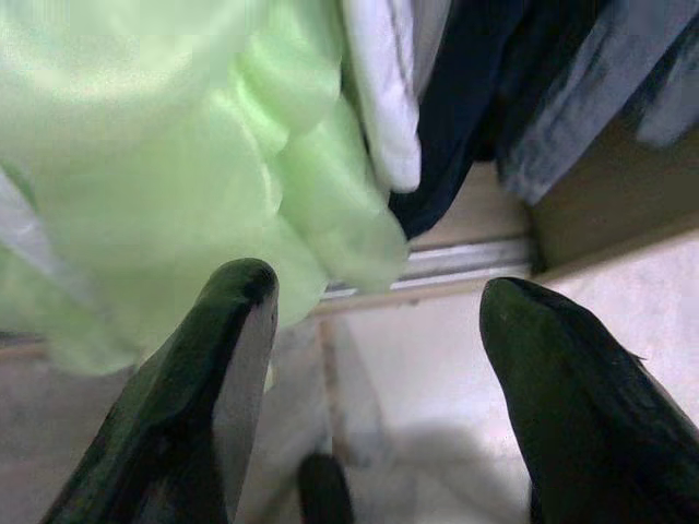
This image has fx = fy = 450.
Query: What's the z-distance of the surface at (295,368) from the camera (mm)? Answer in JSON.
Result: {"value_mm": 655}
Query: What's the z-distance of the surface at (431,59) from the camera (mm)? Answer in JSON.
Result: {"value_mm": 267}
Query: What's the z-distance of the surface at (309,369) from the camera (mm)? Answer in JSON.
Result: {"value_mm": 656}
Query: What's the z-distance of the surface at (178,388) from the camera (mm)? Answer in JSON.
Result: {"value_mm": 60}
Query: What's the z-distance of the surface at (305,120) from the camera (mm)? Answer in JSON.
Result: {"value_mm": 214}
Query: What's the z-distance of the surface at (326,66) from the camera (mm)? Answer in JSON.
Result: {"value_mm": 202}
